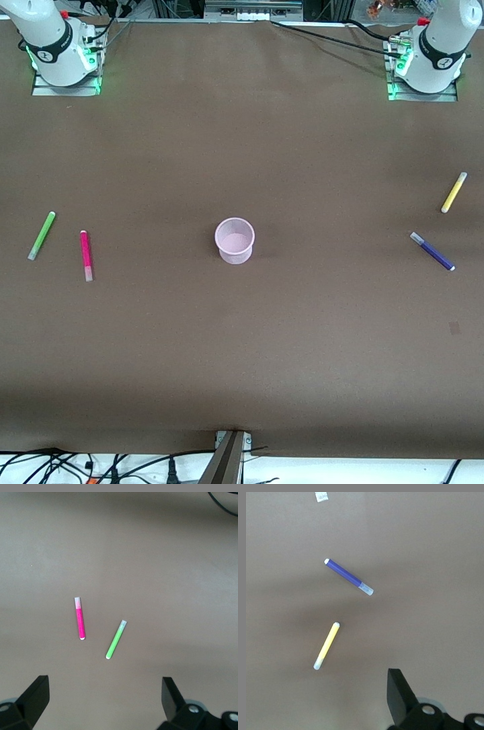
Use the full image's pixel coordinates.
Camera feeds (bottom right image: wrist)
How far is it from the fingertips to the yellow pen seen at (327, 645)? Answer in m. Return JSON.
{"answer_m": 0.438}
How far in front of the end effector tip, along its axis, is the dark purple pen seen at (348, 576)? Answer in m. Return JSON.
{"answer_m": 0.400}
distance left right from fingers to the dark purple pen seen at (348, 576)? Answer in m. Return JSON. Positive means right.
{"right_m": 0.049}
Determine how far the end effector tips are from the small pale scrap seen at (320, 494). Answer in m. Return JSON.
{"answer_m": 0.439}
